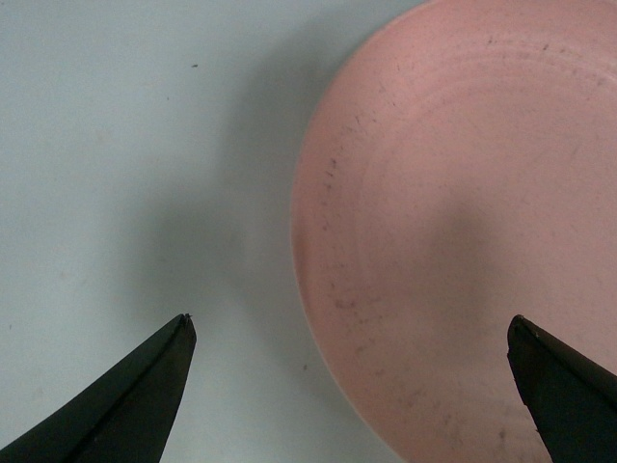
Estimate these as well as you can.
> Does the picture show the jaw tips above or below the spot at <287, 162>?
below
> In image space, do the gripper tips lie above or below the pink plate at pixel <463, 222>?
below
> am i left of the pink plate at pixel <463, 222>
yes
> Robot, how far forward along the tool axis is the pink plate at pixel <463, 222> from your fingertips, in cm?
7.1 cm
